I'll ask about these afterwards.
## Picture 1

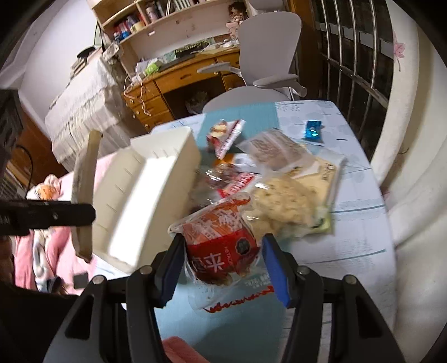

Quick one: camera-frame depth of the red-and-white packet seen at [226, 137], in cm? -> ~34.1 cm.
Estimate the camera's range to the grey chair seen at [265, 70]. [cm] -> ~73.3 cm.
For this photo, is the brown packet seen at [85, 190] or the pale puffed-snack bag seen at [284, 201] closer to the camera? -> The brown packet.
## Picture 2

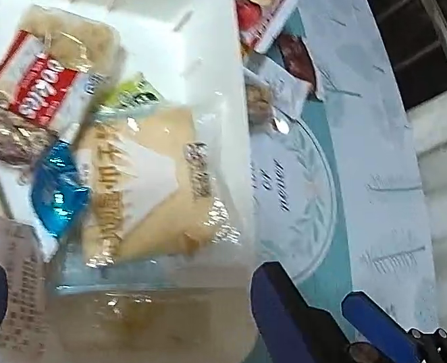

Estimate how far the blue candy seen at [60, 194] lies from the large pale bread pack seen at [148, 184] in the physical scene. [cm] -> ~5.7 cm.
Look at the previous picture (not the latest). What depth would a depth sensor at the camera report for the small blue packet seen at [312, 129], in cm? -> ~33.7 cm.
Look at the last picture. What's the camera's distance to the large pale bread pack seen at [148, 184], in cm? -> ~26.8 cm.
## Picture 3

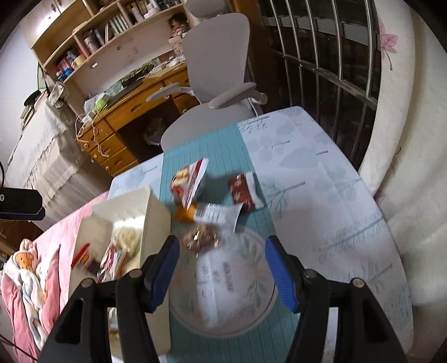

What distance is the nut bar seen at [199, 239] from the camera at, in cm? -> ~27.9 cm.
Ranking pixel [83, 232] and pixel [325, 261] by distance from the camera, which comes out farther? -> Pixel [83, 232].
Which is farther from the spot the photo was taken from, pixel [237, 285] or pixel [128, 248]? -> Pixel [128, 248].
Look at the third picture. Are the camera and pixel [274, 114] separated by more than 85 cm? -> No.
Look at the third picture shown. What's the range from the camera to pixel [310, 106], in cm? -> ~66.5 cm.
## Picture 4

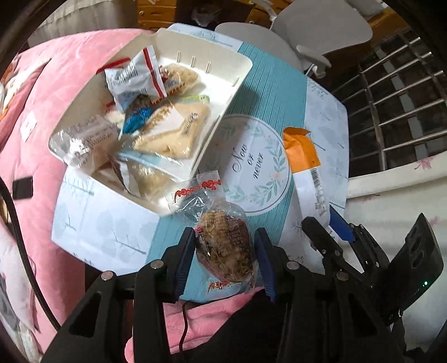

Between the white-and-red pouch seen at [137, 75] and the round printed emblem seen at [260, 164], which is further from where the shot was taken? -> The round printed emblem.
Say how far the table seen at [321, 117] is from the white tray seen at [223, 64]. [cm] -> ~31.0 cm.
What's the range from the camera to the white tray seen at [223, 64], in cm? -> ~28.5 cm.
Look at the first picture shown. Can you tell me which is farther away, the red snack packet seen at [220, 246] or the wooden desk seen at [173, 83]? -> The wooden desk.
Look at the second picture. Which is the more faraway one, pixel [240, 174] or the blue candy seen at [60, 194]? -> Pixel [240, 174].
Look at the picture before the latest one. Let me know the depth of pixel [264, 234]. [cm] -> ~27.7 cm.
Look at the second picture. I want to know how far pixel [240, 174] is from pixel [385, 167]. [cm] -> ~32.3 cm.
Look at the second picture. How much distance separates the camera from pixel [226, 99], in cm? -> ~31.4 cm.
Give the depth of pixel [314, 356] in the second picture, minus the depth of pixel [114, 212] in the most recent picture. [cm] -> -16.5 cm.
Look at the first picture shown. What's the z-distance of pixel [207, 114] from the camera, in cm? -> ~53.1 cm.
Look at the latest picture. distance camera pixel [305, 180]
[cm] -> ~16.1 cm.
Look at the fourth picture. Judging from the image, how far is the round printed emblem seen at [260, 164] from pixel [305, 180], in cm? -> ~17.1 cm.
